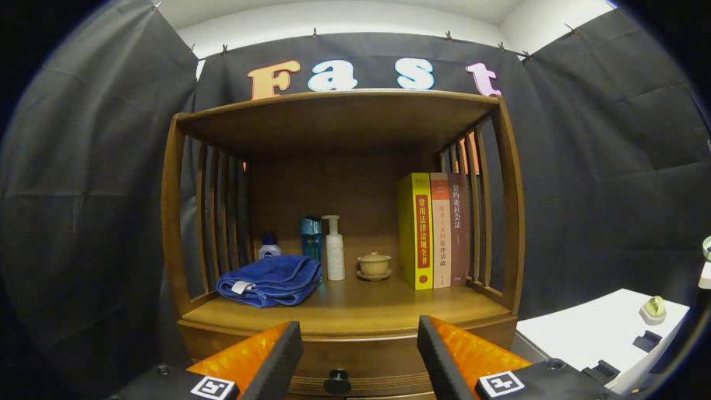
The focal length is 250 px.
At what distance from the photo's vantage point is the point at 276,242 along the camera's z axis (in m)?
0.720

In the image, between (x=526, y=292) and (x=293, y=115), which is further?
(x=526, y=292)

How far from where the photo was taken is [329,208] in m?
0.754

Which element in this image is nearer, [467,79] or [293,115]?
[293,115]

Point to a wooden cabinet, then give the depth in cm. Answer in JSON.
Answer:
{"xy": [342, 198], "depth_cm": 75.9}

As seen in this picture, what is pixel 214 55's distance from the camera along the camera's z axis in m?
1.178

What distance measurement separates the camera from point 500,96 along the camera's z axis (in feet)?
1.335

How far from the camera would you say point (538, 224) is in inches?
40.74

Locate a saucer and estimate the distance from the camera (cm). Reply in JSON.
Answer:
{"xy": [374, 278], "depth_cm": 64.4}

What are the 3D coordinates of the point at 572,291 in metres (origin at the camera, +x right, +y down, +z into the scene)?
(1.263, 0.564, 0.973)

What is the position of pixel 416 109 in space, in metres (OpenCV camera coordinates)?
(0.116, -0.205, 0.459)

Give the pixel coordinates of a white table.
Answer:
(599, 334)

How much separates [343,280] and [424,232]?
11.09 inches

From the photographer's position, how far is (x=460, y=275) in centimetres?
53.5

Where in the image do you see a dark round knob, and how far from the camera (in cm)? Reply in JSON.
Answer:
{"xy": [337, 381], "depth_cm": 29.1}

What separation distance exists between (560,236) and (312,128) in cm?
133.4

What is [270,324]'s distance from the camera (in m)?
0.356

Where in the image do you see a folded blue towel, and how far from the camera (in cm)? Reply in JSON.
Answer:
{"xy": [270, 280], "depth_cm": 46.8}

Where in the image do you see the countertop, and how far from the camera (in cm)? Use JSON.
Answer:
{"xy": [353, 314], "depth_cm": 41.0}

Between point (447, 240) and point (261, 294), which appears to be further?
point (447, 240)

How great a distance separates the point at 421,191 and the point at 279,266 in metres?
0.372

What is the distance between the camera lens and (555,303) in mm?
967

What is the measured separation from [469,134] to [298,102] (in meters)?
0.414
